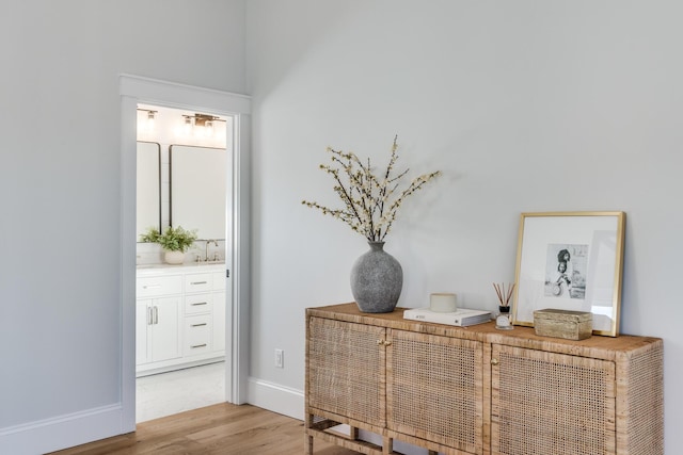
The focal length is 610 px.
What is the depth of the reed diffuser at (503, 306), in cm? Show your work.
Edge pixels: (503, 284), (503, 329)
Real size ≈ 19.5 cm
Size in the image = 329 - 284 = 45 px
Distance from the camera = focal length · real size / size in the image = 610 · 19.5 / 45 = 264.3 cm
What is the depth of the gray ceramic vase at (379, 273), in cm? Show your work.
Edge pixels: (376, 241), (376, 313)
Real size ≈ 34.5 cm
Size in the image = 313 - 241 = 72 px
Distance from the camera = focal length · real size / size in the image = 610 · 34.5 / 72 = 292.3 cm
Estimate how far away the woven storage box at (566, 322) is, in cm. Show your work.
Edge pixels: (533, 321), (592, 327)
Real size ≈ 22.0 cm
Size in the image = √((592 - 533)² + (327 - 321)²) = 59 px
Distance from the camera = focal length · real size / size in the image = 610 · 22.0 / 59 = 227.5 cm
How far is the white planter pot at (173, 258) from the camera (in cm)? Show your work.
Edge pixels: (163, 256), (185, 257)
Real size ≈ 19.2 cm
Size in the image = √((185 - 163)² + (257 - 256)²) = 22 px
Distance from the camera = focal length · real size / size in the image = 610 · 19.2 / 22 = 532.4 cm
